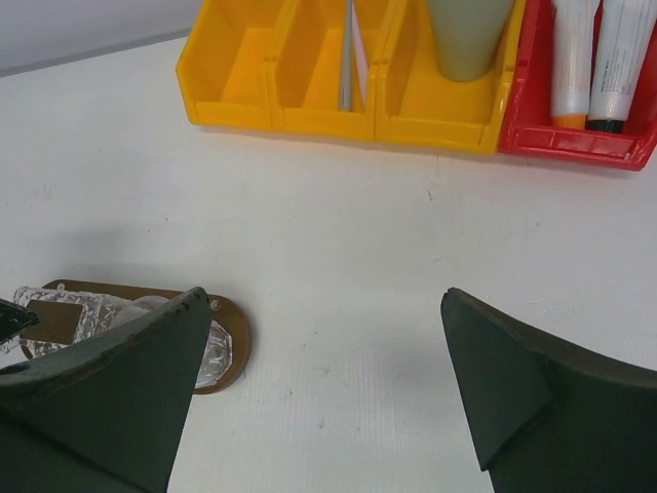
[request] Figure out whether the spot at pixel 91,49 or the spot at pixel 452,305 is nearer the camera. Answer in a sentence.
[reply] Of the spot at pixel 452,305 and the spot at pixel 91,49, the camera is closer to the spot at pixel 452,305.
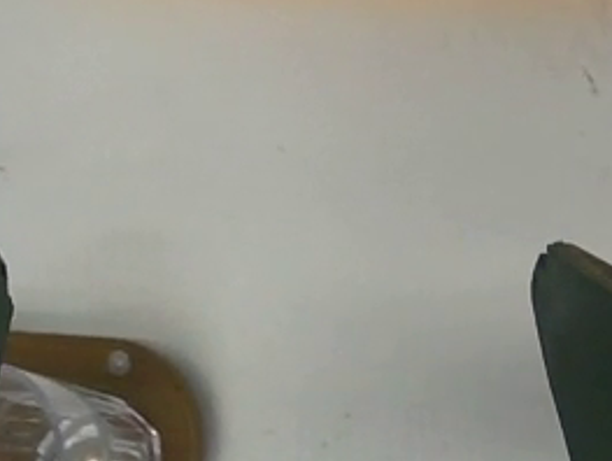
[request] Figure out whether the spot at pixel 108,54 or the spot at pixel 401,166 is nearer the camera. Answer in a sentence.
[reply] Of the spot at pixel 401,166 and the spot at pixel 108,54, the camera is closer to the spot at pixel 401,166.
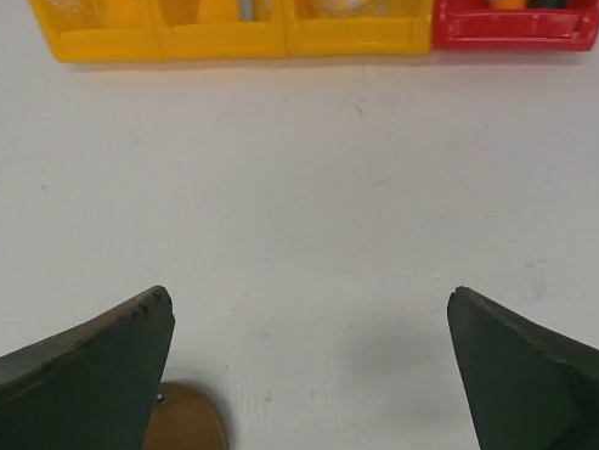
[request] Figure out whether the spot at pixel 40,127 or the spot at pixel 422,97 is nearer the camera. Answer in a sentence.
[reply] Of the spot at pixel 422,97 and the spot at pixel 40,127, the camera is closer to the spot at pixel 422,97.
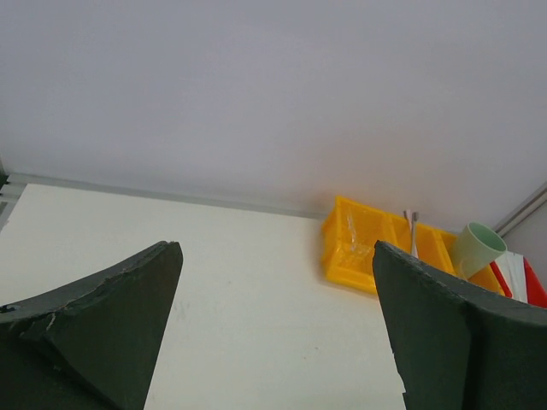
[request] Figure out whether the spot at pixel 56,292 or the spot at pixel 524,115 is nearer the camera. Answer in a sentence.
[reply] Of the spot at pixel 524,115 and the spot at pixel 56,292, the camera is closer to the spot at pixel 56,292.
